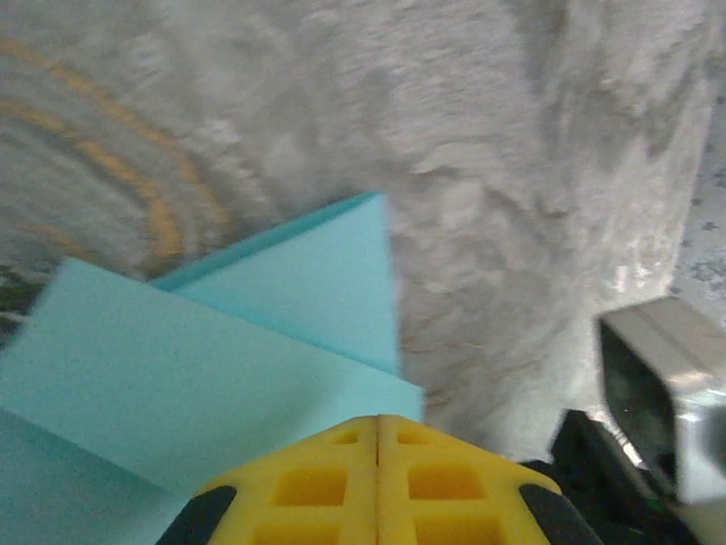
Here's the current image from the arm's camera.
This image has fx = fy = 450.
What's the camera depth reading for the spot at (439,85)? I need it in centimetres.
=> 11.8
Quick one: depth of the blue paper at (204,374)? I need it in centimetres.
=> 7.9
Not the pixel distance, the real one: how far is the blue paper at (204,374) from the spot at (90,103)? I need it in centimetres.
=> 4.6
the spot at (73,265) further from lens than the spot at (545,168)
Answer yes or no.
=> no
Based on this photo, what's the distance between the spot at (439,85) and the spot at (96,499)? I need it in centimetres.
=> 11.7
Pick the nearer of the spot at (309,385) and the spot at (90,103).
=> spot at (90,103)
